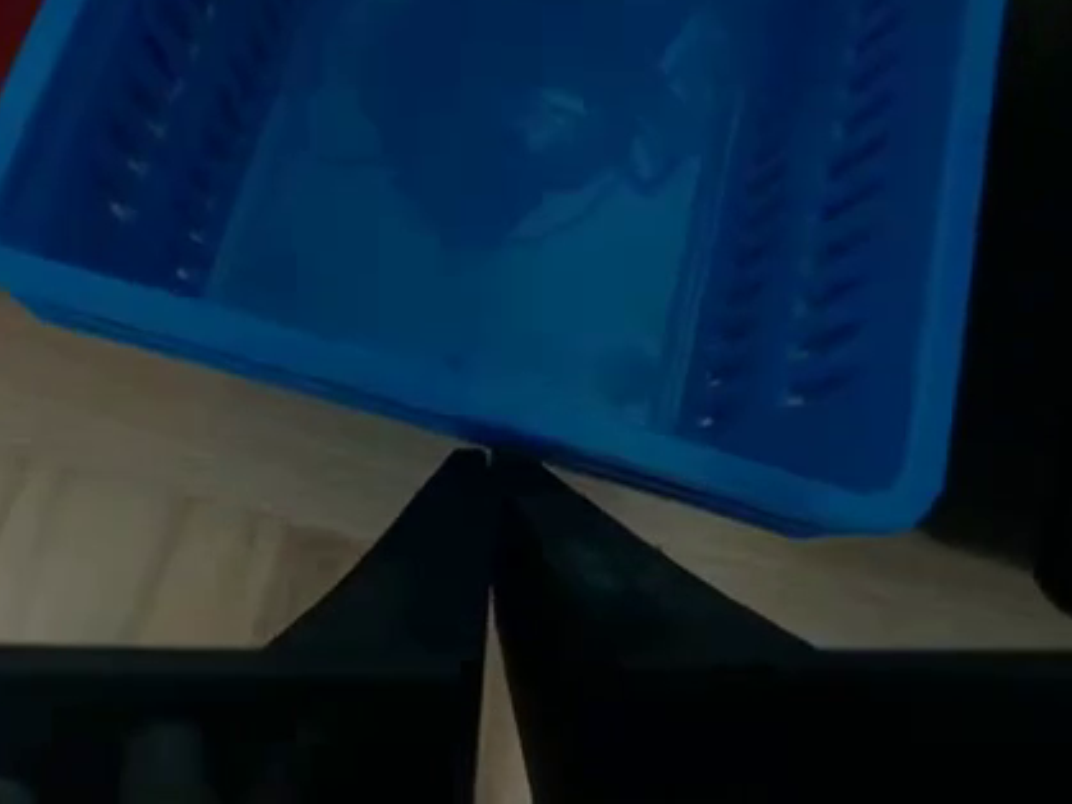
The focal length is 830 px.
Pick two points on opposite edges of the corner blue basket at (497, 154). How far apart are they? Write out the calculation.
Physical size ≈ 11.7 cm
Edges: (3, 93), (972, 216)
Size in the image = sqrt((972 - 3)^2 + (216 - 93)^2) = 977 px
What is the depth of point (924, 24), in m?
0.115
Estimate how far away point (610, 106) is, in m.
0.170
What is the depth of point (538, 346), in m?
0.157
